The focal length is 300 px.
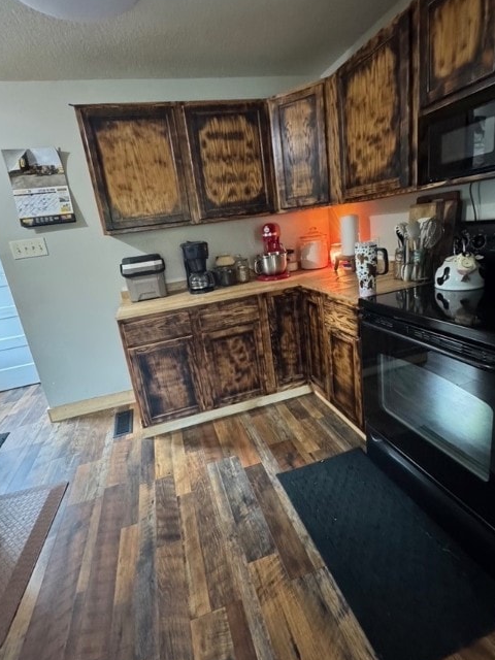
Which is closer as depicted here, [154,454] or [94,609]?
[94,609]

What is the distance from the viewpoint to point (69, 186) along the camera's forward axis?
212 cm

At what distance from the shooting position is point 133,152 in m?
1.90

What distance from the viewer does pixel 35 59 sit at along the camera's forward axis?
1645 millimetres

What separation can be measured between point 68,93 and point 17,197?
2.70ft

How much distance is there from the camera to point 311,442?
6.46 ft

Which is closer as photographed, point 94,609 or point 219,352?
point 94,609

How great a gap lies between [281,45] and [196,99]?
2.32ft

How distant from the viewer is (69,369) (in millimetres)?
2488

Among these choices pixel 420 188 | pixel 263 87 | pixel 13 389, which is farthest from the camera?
pixel 13 389

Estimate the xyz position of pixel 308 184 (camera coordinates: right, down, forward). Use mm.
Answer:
(427, -1037, 2062)

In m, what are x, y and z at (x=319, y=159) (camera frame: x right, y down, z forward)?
(0.48, -1.16, 1.96)

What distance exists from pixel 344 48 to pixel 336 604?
3068mm

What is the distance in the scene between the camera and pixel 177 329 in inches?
79.2

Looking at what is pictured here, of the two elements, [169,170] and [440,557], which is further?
[169,170]

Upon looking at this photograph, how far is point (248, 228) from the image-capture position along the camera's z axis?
2.52 meters

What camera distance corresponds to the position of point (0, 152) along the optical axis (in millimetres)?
1952

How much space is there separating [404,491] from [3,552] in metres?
1.95

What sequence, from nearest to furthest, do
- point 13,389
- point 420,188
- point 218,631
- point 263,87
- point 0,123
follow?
point 218,631, point 420,188, point 0,123, point 263,87, point 13,389

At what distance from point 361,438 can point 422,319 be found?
3.42ft

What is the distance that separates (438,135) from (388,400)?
1.24m

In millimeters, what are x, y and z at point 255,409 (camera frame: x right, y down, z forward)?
(52, 596, 2365)

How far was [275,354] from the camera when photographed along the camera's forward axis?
2282 mm
